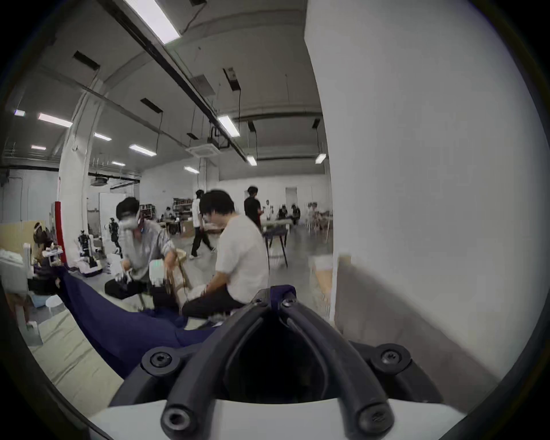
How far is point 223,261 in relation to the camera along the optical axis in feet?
2.830

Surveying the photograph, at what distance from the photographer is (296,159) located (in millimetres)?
8377

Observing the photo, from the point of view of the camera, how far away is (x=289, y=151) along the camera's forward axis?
8604 millimetres

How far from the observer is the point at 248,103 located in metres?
5.182

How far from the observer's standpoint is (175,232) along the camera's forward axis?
26.766 ft

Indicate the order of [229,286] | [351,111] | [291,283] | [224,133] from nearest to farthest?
[351,111] → [229,286] → [291,283] → [224,133]

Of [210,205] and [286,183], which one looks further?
[286,183]

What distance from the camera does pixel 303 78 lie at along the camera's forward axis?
3.888 meters

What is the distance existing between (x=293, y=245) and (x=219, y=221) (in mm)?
3902

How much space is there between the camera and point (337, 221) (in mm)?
1093

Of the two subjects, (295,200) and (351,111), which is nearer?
(351,111)

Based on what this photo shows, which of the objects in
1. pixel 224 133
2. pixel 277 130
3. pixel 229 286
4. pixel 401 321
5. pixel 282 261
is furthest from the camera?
pixel 277 130

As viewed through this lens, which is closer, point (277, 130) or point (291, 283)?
point (291, 283)

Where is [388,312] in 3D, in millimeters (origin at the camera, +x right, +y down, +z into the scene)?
(296, 241, 312)

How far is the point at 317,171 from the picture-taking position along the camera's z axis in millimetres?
8365

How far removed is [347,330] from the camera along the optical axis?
0.548 m

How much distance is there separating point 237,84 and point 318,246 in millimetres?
5771

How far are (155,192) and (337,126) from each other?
35.598 feet

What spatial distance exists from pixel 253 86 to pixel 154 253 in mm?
5714

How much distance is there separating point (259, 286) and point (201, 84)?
6.002 meters

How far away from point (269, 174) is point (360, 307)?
8.471 m

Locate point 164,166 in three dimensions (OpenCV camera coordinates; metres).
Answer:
(-6.823, -3.341, 8.205)

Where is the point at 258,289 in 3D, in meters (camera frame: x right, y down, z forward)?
(-0.103, 0.430, 0.958)
